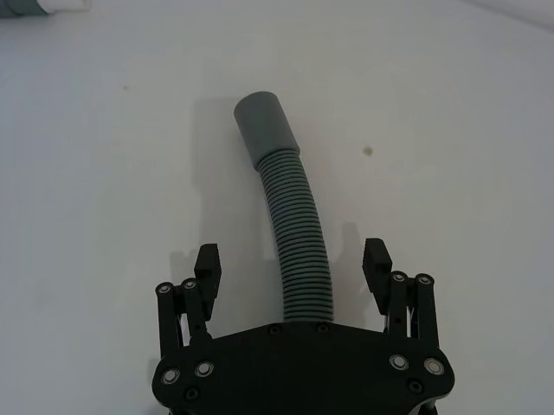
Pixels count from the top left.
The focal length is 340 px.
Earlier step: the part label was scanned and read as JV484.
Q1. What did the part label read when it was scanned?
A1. The part label read JV484.

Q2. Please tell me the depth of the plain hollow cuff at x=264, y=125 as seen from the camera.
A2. 17.6 cm

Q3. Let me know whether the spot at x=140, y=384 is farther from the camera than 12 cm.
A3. yep

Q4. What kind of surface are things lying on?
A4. A plain whitish surface

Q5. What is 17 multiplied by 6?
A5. 102

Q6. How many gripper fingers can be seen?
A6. Two

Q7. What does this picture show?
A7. A ribbed grey-green hose with a smooth end lies between the open fingers of a black gripper, and part of another object shows in the top left corner.

